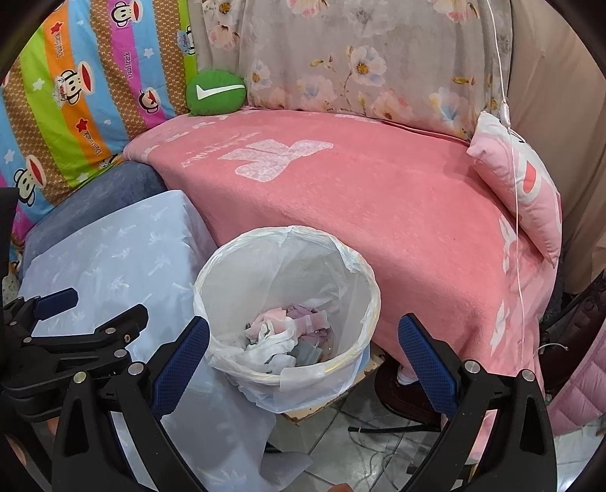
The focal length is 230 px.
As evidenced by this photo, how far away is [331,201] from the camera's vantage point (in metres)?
0.398

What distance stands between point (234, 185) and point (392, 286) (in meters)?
0.358

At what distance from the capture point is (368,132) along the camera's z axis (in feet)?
2.218

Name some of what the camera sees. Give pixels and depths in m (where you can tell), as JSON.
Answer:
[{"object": "trash", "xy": [288, 333], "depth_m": 0.429}, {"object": "floral cover", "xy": [360, 57], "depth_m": 0.629}, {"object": "green cushion", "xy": [216, 93], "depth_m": 0.988}, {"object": "bin", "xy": [373, 303], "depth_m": 0.279}, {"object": "striped cartoon quilt", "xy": [76, 95]}, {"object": "pink blanket", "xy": [379, 212], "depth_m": 0.373}]

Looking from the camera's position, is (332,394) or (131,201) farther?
(131,201)

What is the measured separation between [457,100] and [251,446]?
1010 millimetres

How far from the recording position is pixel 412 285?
0.307 metres

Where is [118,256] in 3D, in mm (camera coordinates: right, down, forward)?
(-378, 3, 365)

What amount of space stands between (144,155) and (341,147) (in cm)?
78.4

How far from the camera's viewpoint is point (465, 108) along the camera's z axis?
549 mm

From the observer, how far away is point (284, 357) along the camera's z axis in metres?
0.381

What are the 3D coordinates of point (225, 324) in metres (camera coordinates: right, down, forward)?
(-0.135, 0.120, 0.376)

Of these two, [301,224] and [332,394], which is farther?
[301,224]

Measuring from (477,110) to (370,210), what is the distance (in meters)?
0.629

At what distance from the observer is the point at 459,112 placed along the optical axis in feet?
1.889

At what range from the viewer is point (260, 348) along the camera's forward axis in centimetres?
40.8

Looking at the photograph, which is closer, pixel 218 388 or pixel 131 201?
pixel 218 388

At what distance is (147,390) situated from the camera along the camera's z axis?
57mm
